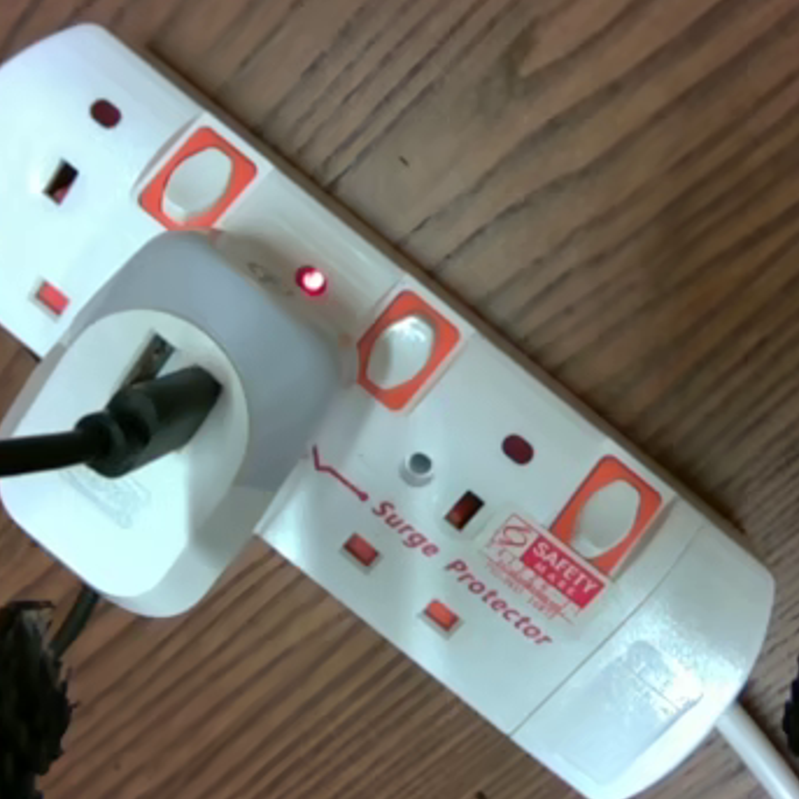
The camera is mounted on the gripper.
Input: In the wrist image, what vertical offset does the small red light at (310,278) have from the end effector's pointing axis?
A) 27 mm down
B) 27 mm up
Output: B) 27 mm up
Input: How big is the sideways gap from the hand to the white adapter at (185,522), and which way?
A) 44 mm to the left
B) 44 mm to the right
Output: A) 44 mm to the left
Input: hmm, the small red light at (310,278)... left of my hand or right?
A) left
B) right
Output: A) left
